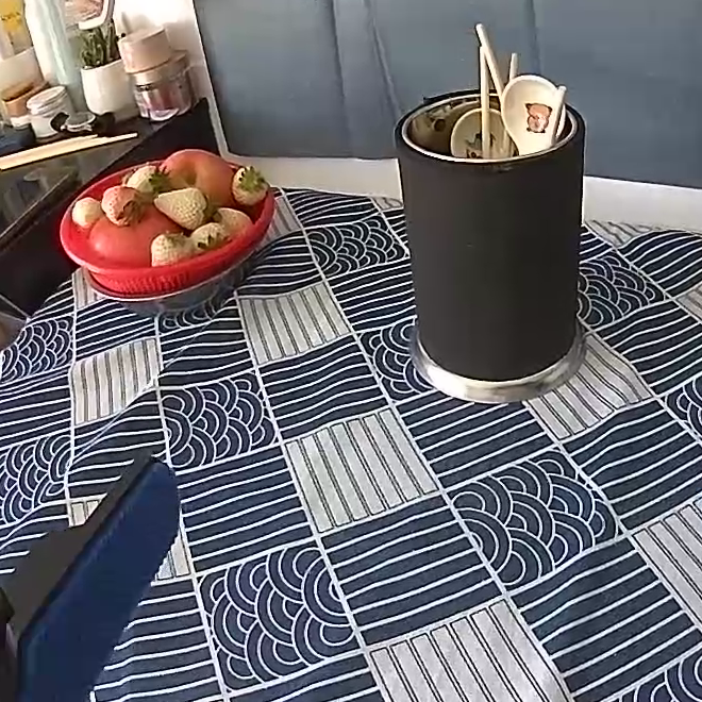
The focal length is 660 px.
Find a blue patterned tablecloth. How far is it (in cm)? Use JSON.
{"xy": [441, 544], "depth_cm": 32.4}
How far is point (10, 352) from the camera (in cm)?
46.9
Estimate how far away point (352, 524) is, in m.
0.34
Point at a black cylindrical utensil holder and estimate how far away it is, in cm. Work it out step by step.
Location: (494, 246)
Edges: (410, 246), (579, 249)
Span in pixels = sqrt((579 - 410)^2 + (249 - 246)^2) = 169 px
Actual span: about 9.7 cm
Distance = focal length * actual span / span in pixels = 660 * 9.7 / 169 = 37.9 cm
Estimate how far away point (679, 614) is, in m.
0.28
